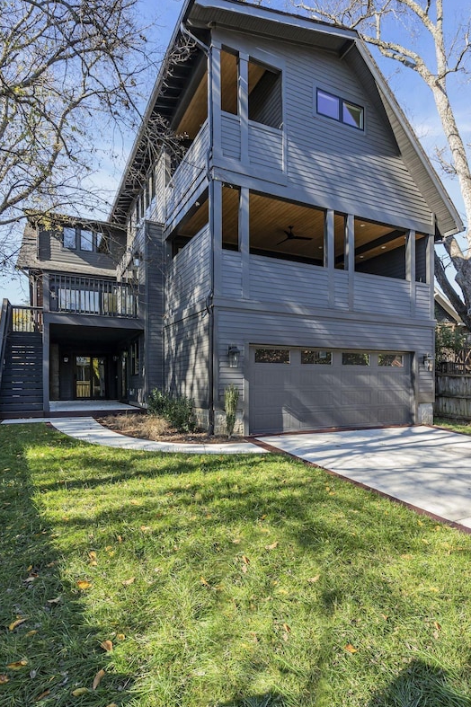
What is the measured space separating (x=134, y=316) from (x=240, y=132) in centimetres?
643

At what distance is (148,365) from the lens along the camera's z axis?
12554mm

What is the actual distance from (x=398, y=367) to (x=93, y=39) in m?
9.55

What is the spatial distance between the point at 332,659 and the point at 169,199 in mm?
12207

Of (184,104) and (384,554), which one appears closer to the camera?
(384,554)

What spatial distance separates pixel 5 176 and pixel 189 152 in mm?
4239

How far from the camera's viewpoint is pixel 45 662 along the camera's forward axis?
6.47ft

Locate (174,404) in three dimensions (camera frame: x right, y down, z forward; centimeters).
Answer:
(-149, 129, 973)

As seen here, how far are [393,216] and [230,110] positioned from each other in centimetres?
525

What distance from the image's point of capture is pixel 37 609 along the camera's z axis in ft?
7.85

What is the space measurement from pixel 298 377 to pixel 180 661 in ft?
25.4

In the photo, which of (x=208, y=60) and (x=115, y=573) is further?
(x=208, y=60)

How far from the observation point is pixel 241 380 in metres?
8.55

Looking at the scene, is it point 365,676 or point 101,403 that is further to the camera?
point 101,403

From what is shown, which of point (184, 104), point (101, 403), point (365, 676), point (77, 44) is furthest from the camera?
point (101, 403)

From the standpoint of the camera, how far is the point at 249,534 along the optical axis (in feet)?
10.9

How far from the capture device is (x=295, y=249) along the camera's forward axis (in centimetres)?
1397

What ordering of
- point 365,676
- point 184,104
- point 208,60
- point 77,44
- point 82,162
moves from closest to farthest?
point 365,676 < point 77,44 < point 82,162 < point 208,60 < point 184,104

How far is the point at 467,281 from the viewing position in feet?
46.1

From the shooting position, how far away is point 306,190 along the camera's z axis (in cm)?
967

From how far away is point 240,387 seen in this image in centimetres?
853

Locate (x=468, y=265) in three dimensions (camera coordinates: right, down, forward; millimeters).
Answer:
(8486, -3171, 14023)

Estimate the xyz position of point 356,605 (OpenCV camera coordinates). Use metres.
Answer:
(0.76, 1.57, 2.33)
